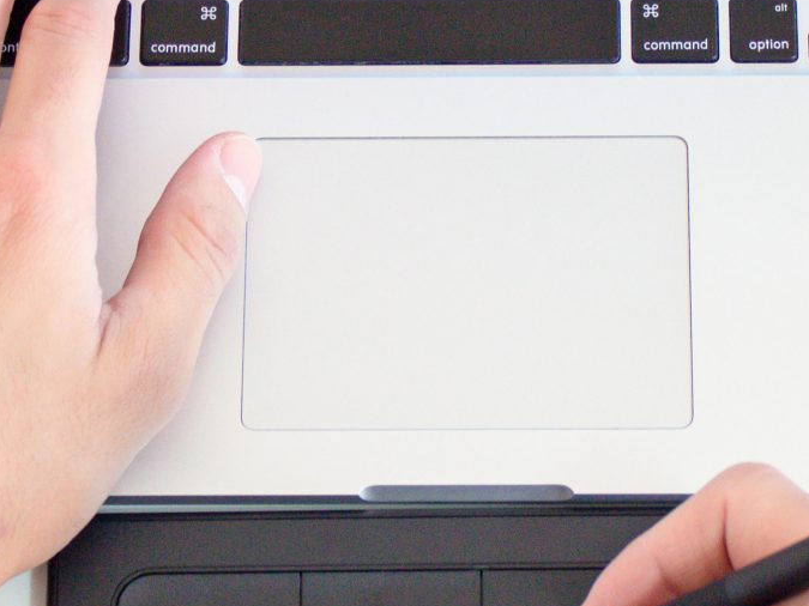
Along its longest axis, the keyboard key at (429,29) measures 9.2 cm.
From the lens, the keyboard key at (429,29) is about 38.3 cm away.
